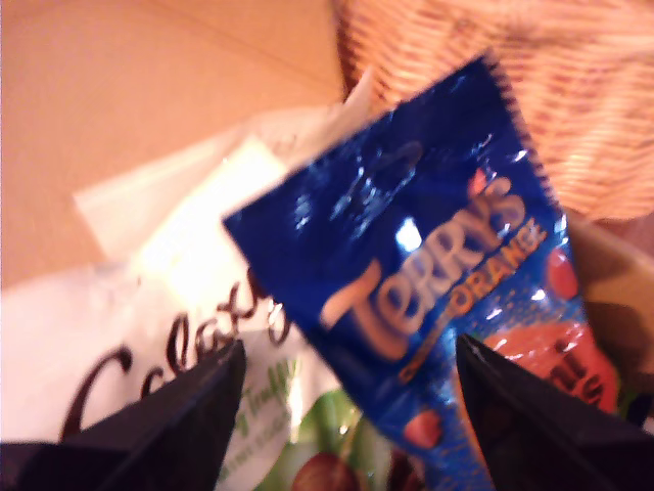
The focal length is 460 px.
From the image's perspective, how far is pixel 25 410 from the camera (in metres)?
0.131

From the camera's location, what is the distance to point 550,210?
15.4 centimetres

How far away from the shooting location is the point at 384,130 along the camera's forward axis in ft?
0.443

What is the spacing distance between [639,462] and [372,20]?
176mm

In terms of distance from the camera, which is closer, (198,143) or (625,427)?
(625,427)

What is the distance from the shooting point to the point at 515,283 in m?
0.147

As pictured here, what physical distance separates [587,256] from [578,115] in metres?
0.055

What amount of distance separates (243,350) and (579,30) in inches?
5.77

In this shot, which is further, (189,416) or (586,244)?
(586,244)

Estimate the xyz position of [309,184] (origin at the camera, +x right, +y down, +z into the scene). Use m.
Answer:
(-0.007, -0.018, 0.127)

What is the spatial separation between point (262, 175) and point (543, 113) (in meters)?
0.107

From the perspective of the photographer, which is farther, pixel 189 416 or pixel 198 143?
pixel 198 143

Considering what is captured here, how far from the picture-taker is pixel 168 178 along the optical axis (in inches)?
6.70

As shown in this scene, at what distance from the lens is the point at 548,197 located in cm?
15.5

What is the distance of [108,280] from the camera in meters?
0.150

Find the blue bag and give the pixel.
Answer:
[428,265]

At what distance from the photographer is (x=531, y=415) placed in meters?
0.090

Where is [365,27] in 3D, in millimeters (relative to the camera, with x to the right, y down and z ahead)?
(13, -93, 192)
